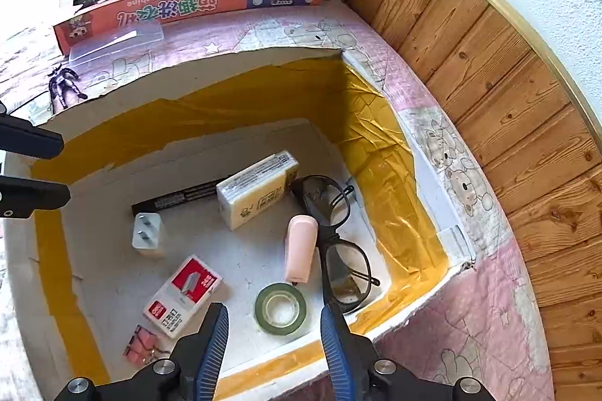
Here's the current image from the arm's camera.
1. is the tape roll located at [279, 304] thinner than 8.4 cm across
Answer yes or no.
yes
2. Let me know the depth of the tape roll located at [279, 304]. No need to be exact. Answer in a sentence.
As far as I can tell, the tape roll located at [279, 304] is 27 cm from the camera.
